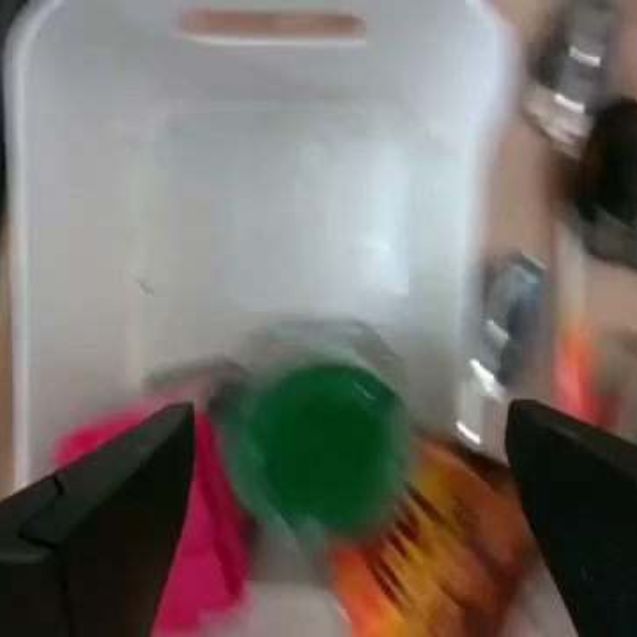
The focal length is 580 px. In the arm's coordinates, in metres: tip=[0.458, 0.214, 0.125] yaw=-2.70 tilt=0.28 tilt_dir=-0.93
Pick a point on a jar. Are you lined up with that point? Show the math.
Jar: pixel (317, 441)
Where the gripper would land: (350, 397)
Offset right in the image ≈ -0.007 m
Offset up in the image ≈ -0.011 m
Image right, in the arm's axes = (cos(yaw), sin(yaw)) = (cos(-2.70), sin(-2.70)) = (-0.904, -0.427)
Image up, in the arm's axes = (-sin(yaw), cos(yaw)) = (0.427, -0.904)
Move = offset right × image right + offset up × image up = -0.007 × (-0.904, -0.427) + (-0.011) × (0.427, -0.904) = (0.002, 0.013) m
New position = tip + move = (0.458, 0.214) + (0.002, 0.013) = (0.460, 0.227) m
Distance to move = √(0.002² + 0.013²) = 0.013 m
Lined up (within 0.02 m)? 0.013 < 0.02, so yes
